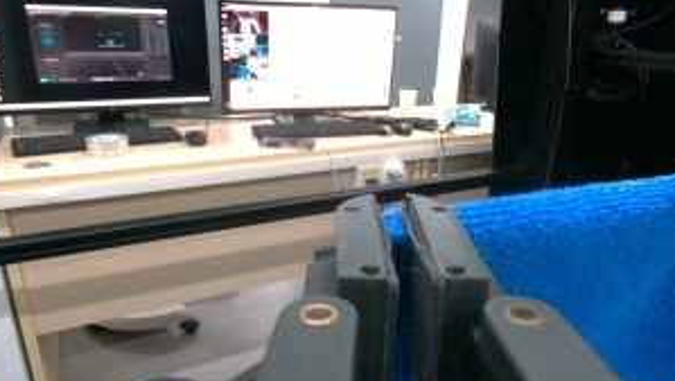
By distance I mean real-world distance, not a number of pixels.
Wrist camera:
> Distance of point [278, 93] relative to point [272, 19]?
24 centimeters
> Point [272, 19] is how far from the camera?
160 centimeters
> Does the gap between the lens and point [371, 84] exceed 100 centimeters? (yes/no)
yes
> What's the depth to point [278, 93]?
169 centimeters
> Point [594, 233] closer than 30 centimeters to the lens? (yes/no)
yes
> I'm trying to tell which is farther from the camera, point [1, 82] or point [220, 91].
point [220, 91]
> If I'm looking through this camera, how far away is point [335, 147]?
148 centimeters
